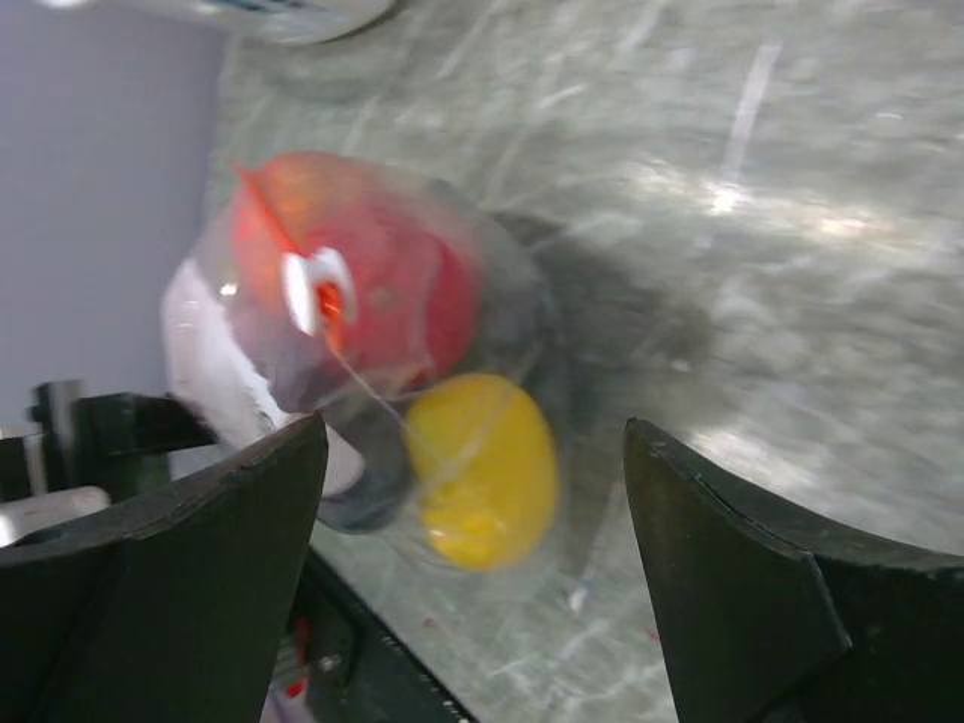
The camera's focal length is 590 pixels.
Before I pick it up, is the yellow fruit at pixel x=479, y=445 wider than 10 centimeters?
No.

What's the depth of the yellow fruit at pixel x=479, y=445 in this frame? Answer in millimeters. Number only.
215

